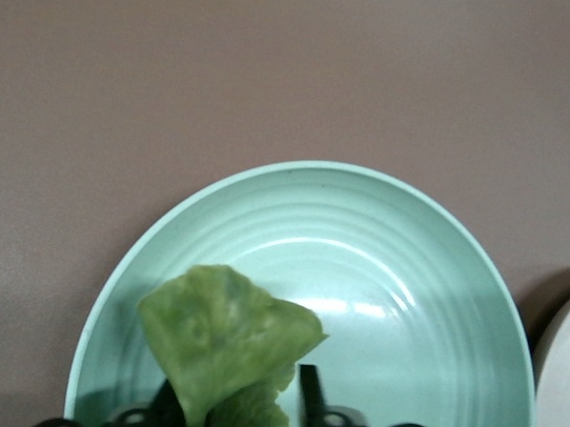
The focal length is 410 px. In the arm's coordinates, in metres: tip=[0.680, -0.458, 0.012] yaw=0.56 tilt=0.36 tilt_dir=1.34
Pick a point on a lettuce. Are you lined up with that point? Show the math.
Lettuce: pixel (226, 342)
Spot straight below the gripper: (244, 398)
Gap right in the image ≈ -0.012 m
Gap up in the image ≈ 0.025 m
Image right, in the arm's axes = (cos(yaw), sin(yaw)) = (cos(0.56), sin(0.56)) = (0.847, 0.531)
Image up, in the arm's axes = (-sin(yaw), cos(yaw)) = (-0.531, 0.847)
Move = gap right × image right + gap up × image up = -0.012 × (0.847, 0.531) + 0.025 × (-0.531, 0.847) = (-0.023, 0.015) m
Target = tip + move = (0.680, -0.458) + (-0.023, 0.015) = (0.657, -0.443) m
Distance to move = √((-0.023)² + 0.015²) = 0.027 m
Lined up (within 0.02 m)? 0.027 ≥ 0.02, so no
